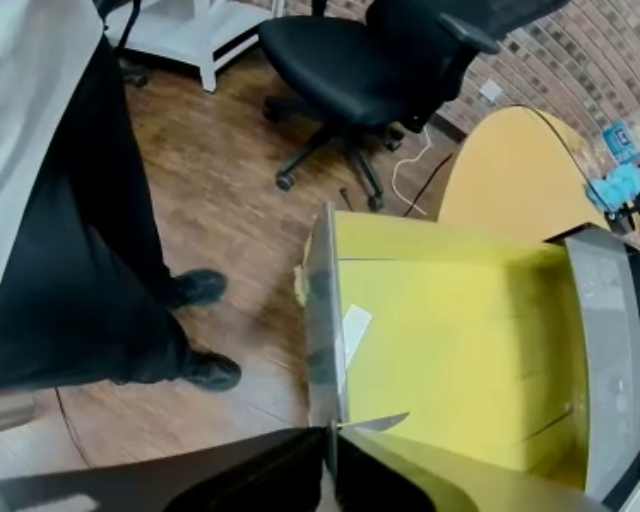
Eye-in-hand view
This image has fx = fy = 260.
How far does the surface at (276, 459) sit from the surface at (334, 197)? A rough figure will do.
About 1.06 m.

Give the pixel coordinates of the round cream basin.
There isn't a round cream basin in this view.

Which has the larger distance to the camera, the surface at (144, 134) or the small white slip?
The surface at (144, 134).

